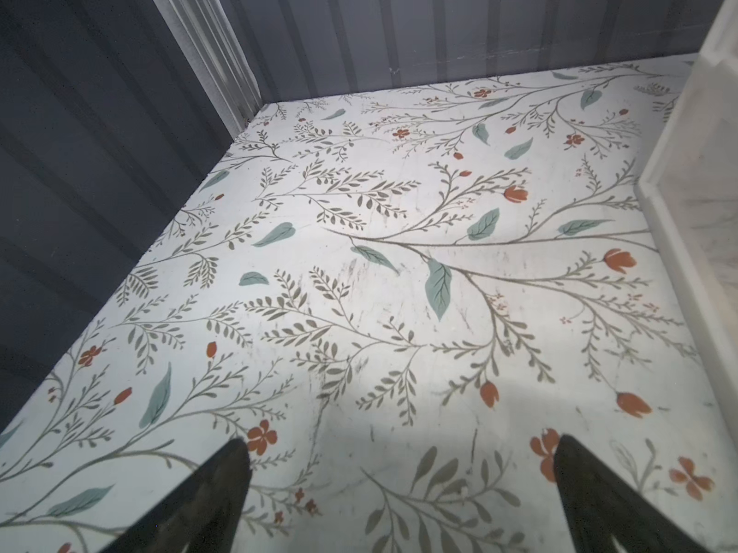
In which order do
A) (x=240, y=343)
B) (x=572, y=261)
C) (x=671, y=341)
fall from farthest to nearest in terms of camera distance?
(x=240, y=343) > (x=572, y=261) > (x=671, y=341)

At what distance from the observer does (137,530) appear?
68mm

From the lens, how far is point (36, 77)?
25.6 cm

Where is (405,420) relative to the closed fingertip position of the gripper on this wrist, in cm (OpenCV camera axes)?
(0.8, 1.1, 4.6)

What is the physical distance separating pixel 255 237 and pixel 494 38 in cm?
32.2

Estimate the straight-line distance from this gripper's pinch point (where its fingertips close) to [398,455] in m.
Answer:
0.04

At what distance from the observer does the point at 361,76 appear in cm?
39.3

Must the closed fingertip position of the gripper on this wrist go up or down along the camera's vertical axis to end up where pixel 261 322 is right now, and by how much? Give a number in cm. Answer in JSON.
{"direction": "up", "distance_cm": 2.4}

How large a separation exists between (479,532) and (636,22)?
0.44 meters

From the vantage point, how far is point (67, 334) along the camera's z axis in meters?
0.27

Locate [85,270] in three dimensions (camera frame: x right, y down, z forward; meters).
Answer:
(-0.238, -0.005, 0.286)

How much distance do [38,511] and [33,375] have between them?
137mm

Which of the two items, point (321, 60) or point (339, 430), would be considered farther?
point (321, 60)

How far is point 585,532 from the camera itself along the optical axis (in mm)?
76

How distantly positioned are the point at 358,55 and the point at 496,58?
0.530 feet

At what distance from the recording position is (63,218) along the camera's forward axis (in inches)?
10.73

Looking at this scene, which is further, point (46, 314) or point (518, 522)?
point (46, 314)

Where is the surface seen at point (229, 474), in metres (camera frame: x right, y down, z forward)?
(-0.038, 0.051, 0.089)

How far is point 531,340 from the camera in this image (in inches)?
5.77

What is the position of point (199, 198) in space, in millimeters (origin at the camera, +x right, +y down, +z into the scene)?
(-153, -67, 300)

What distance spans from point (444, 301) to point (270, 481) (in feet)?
0.38

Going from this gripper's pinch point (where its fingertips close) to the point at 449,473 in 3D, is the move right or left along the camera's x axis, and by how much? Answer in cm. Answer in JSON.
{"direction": "right", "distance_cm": 2.4}

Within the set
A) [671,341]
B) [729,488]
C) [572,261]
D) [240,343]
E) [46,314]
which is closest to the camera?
[729,488]

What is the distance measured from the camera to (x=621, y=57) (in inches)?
12.15

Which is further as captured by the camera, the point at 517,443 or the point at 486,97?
the point at 486,97

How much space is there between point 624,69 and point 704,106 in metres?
0.20

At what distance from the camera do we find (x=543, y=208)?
194mm
